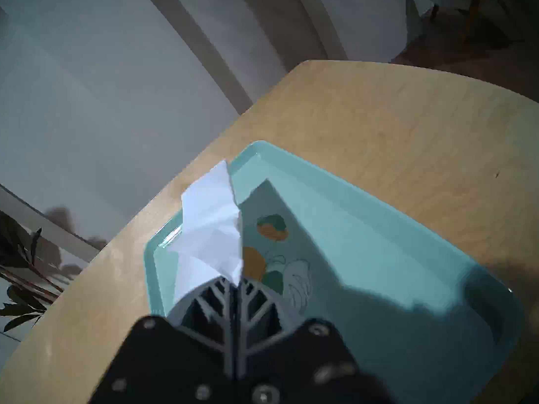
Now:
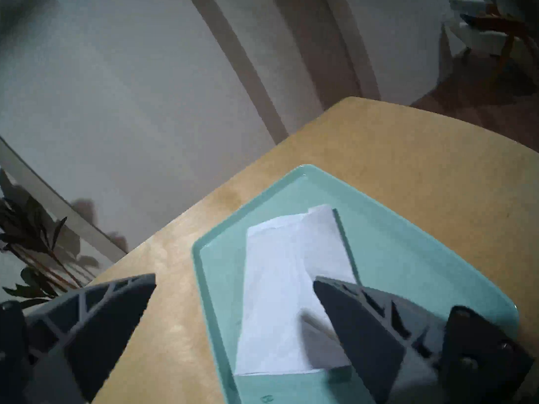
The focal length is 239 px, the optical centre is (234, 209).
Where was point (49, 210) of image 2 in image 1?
[23, 224]
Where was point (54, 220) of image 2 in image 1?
[30, 233]
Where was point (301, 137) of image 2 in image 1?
[256, 111]
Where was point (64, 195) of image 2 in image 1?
[37, 207]
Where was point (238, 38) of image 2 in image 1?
[194, 18]
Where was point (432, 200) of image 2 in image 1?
[401, 164]
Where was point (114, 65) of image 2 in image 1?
[65, 64]
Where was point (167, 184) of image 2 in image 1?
[140, 180]
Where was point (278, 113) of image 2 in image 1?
[246, 92]
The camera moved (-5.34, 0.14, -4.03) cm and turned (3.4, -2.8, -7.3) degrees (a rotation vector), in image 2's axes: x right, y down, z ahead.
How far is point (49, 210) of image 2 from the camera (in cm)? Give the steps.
Same point in image 1: (23, 224)
Lens distortion: too large to triangulate
Estimated depth ≈ 126.8 cm
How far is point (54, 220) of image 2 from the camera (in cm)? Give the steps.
Same point in image 1: (30, 233)
Lens distortion: too large to triangulate
Estimated depth ≈ 128.5 cm
